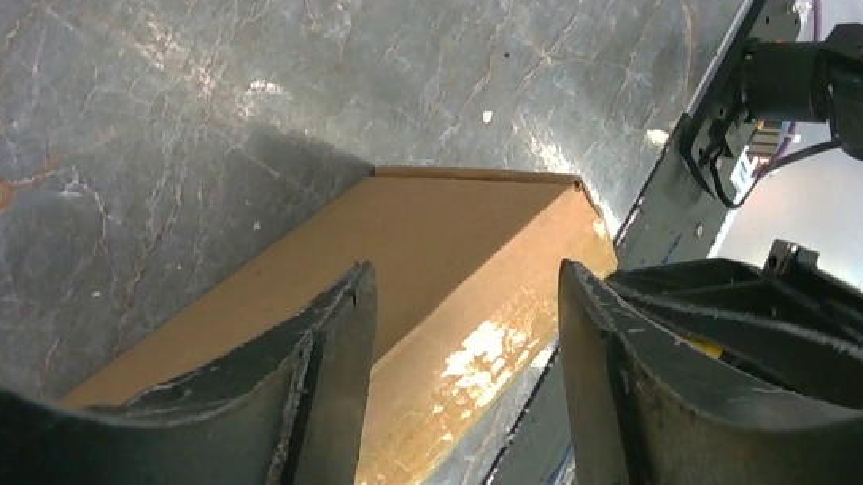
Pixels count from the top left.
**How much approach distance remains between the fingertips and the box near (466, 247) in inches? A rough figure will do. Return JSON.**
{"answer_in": 1}

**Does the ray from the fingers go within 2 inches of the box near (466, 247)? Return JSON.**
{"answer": true}

